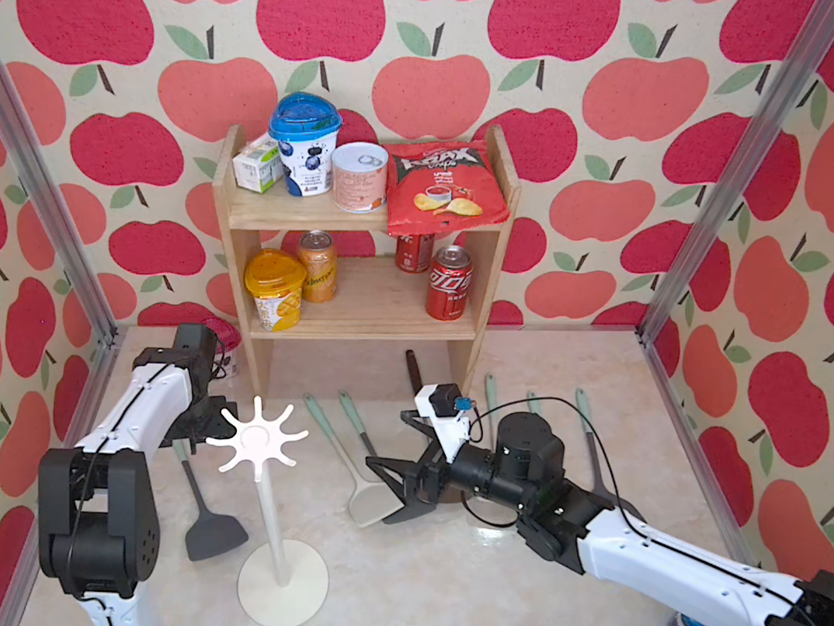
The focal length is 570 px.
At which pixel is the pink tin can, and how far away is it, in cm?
(358, 168), 74.5 cm
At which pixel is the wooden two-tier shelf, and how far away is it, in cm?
(375, 299), 98.8 cm
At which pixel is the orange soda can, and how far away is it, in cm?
(317, 248), 90.3 cm
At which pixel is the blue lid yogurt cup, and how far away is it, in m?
(306, 126), 0.751 m
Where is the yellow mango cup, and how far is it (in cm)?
(275, 277), 86.6 cm
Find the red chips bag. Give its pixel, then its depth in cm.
(431, 189), 76.0 cm
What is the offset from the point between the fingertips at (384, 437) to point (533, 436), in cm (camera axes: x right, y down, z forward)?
14.9, -1.6, -15.3
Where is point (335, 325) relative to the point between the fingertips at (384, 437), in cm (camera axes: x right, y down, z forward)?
-6.9, -17.0, 18.5
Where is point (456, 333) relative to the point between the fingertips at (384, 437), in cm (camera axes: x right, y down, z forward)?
13.0, -15.4, 17.1
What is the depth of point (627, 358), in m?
1.18
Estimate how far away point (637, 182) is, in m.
1.01
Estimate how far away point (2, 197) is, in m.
0.91
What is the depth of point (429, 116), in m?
0.93
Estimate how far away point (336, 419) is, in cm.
108.7
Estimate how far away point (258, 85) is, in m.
0.89
